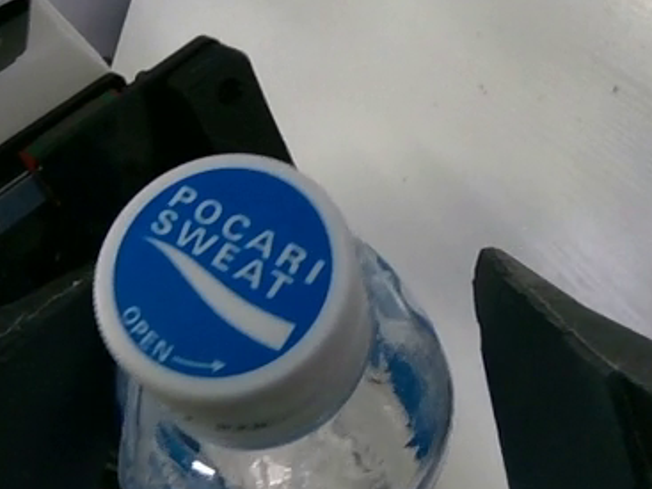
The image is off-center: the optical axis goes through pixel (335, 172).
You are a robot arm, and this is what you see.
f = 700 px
### Please report the offset of the bottle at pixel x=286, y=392 from the fingertips as a signed x, y, z triple in inches along the camera axes x right, y down, z forward.
(0.0, 0.3, -2.6)

### Measured from the gripper fingertips, where does the label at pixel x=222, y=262 sit? Use inches and the camera axes x right, y down, z forward, and give x, y, z.
(-0.3, -0.3, -2.4)

